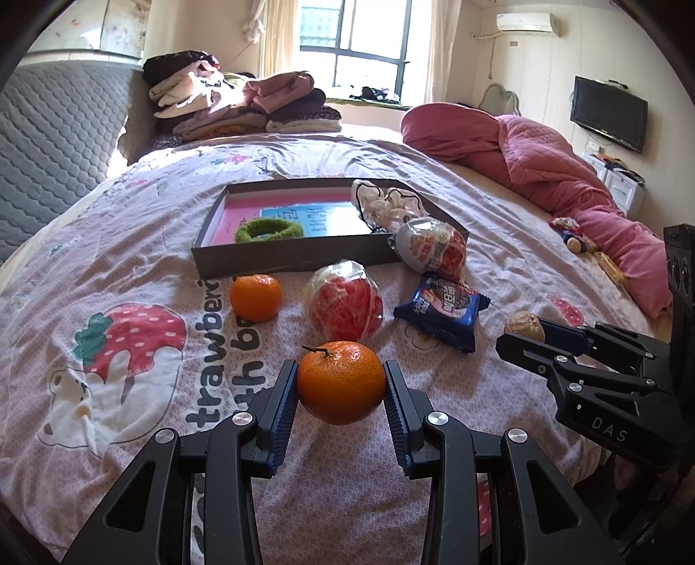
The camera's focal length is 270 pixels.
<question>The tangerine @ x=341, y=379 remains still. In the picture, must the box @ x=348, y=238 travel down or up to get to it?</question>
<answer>down</answer>
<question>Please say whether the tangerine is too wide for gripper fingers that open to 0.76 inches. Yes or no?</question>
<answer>Yes</answer>
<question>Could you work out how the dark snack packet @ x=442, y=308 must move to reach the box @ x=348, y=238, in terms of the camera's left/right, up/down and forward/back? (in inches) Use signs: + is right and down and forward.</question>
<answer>-2.8, -2.6, 2.2</answer>
